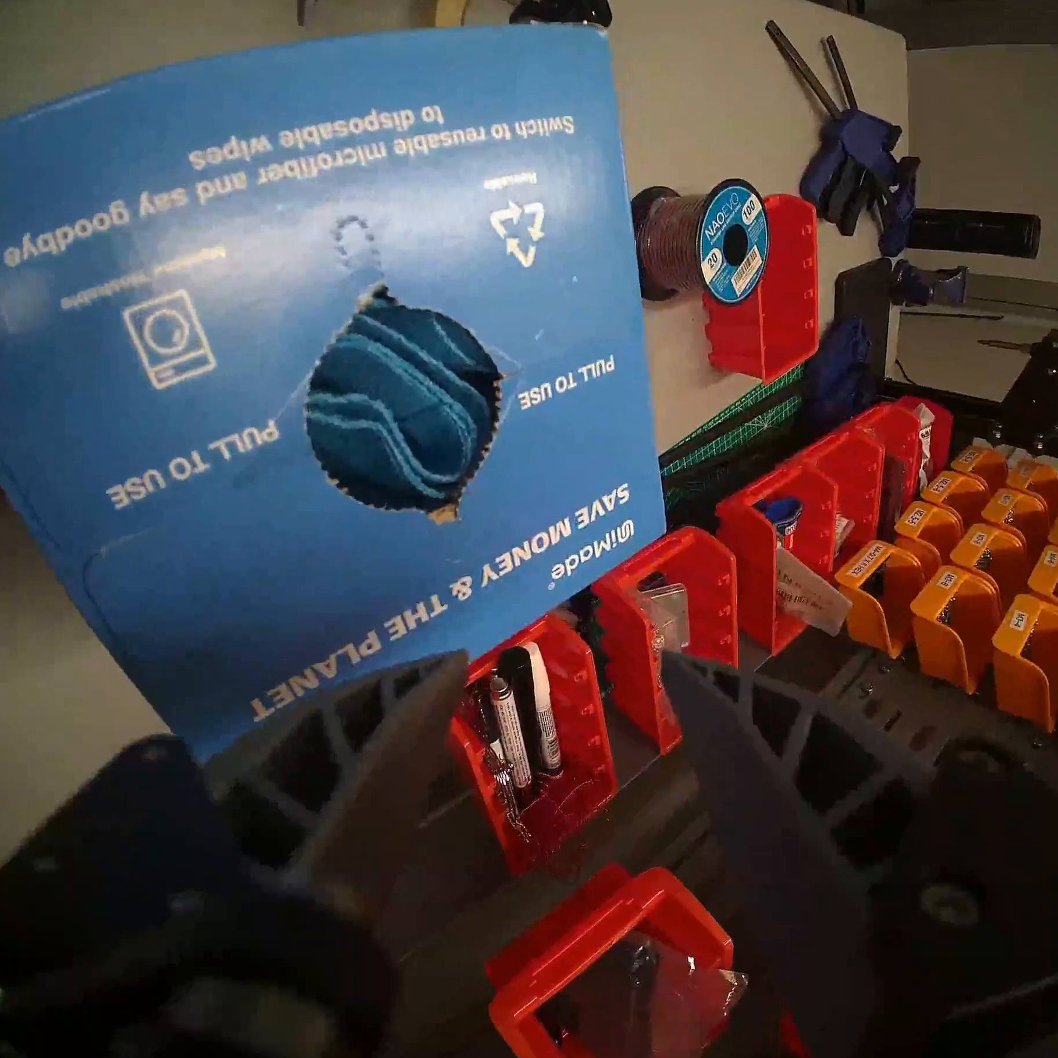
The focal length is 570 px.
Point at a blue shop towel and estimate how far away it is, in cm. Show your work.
Location: (402, 409)
Opposite edges: (353, 498), (451, 318)
Span in pixels = sqrt((451 - 353)**2 + (498 - 318)**2) = 205 px
Physical span ~ 5.5 cm
Depth = focal length * physical span / span in pixels = 570 * 5.5 / 205 = 15.3 cm
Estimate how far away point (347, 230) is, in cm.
12.7
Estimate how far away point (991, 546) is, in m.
0.573
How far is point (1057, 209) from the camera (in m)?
1.589
